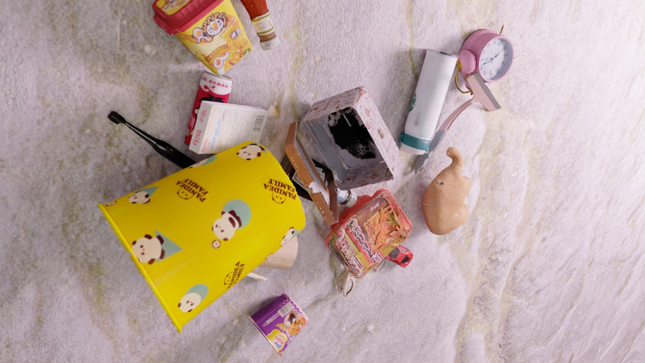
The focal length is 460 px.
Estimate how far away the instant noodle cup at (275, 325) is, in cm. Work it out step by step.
Edge pixels: (250, 316), (282, 355)
True span ≈ 11.2 cm
Apparent span = √((282 − 250)² + (355 − 316)²) = 50 px
Distance = focal length × true span ÷ apparent span = 460 × 11.2 ÷ 50 = 103.0 cm
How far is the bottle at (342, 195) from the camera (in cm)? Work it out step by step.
Edge pixels: (282, 159), (351, 206)
True span ≈ 17.7 cm
Apparent span = √((351 − 282)² + (206 − 159)²) = 83 px
Distance = focal length × true span ÷ apparent span = 460 × 17.7 ÷ 83 = 98.1 cm
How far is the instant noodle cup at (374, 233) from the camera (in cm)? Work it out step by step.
Edge pixels: (336, 256), (399, 204)
True span ≈ 18.6 cm
Apparent span = √((399 − 336)² + (256 − 204)²) = 82 px
Distance = focal length × true span ÷ apparent span = 460 × 18.6 ÷ 82 = 104.3 cm
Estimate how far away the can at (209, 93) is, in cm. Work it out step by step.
Edge pixels: (209, 71), (187, 145)
True span ≈ 13.3 cm
Apparent span = √((209 − 187)² + (145 − 71)²) = 77 px
Distance = focal length × true span ÷ apparent span = 460 × 13.3 ÷ 77 = 79.5 cm
